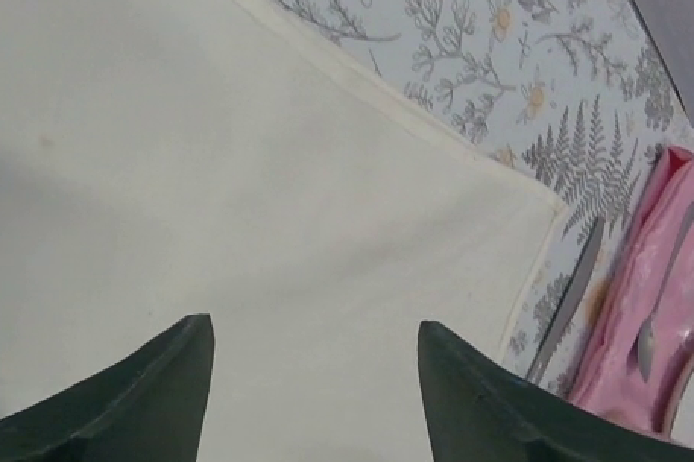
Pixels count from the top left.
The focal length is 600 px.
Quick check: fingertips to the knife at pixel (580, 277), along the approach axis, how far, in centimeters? About 19.4 cm, forward only.
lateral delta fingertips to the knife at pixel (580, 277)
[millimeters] About 198 mm to the right.
